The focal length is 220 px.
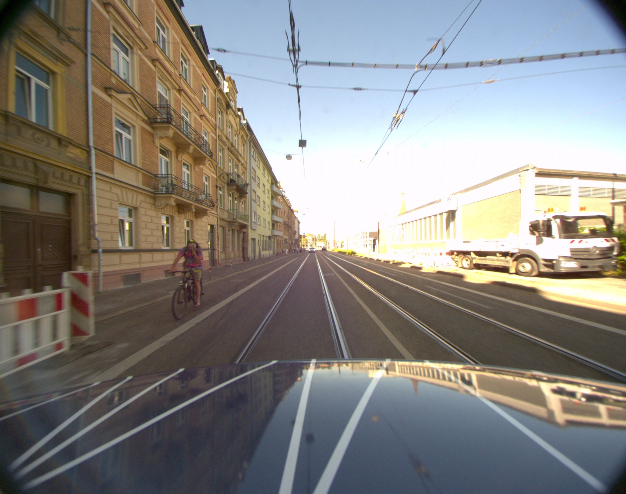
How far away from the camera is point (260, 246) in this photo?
3215cm

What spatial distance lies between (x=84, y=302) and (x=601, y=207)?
24.0 meters

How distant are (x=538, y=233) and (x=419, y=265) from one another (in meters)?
7.65

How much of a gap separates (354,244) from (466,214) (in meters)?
47.6

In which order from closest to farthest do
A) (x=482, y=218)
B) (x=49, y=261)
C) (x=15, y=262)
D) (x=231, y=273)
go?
(x=15, y=262)
(x=49, y=261)
(x=231, y=273)
(x=482, y=218)

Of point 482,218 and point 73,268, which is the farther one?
point 482,218

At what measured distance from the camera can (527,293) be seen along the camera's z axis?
23.1 ft

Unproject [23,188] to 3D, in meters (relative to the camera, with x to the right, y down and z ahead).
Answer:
(-7.93, -1.65, 5.99)

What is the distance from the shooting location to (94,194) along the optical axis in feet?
25.5

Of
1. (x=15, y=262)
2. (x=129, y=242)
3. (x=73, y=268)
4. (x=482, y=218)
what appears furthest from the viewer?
(x=482, y=218)

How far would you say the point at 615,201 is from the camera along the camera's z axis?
45.6 feet

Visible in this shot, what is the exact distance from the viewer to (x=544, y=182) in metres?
12.7

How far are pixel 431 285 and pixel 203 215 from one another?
13.7m

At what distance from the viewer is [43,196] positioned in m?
6.54

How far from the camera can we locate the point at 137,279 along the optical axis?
31.2ft

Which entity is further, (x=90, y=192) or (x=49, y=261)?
(x=90, y=192)

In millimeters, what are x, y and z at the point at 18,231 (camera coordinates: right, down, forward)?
(-8030, -484, 5964)

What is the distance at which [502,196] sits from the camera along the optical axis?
14.2 m

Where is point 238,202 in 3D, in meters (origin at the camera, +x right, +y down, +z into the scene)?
(-7.87, -4.85, 22.90)

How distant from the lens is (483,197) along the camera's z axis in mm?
15896

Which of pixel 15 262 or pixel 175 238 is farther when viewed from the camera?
pixel 175 238

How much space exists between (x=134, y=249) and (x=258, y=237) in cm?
2101

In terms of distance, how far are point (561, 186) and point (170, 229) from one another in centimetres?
2262
